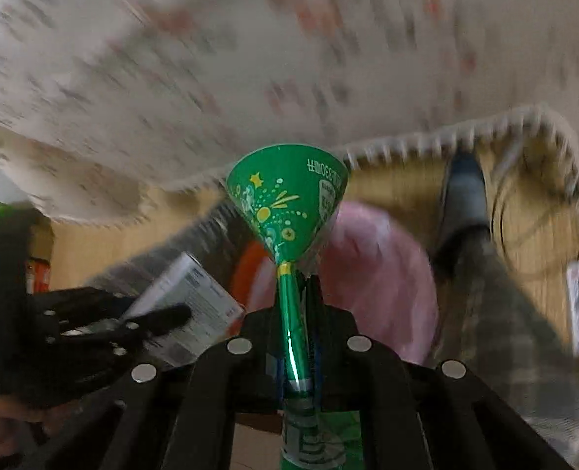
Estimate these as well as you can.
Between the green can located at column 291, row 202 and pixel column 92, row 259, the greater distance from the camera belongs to pixel column 92, row 259.
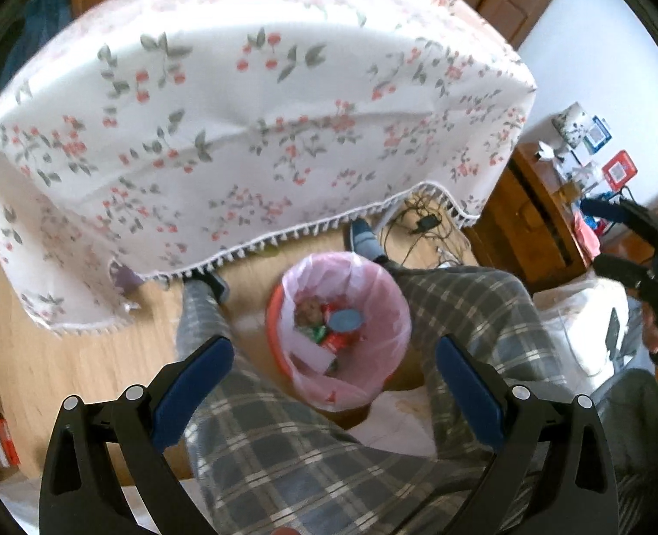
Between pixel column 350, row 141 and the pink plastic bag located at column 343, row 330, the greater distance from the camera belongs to the pink plastic bag located at column 343, row 330.
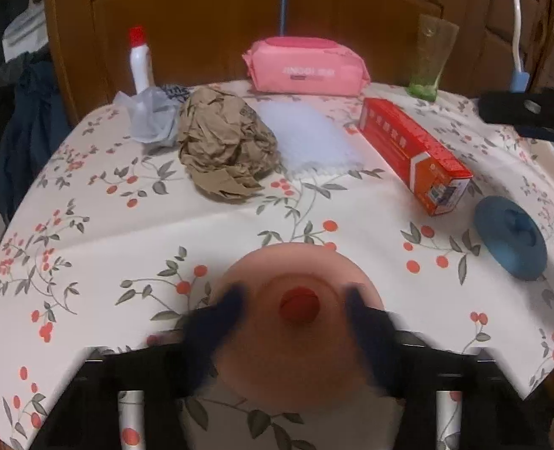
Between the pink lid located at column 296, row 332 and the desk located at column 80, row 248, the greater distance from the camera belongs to the desk.
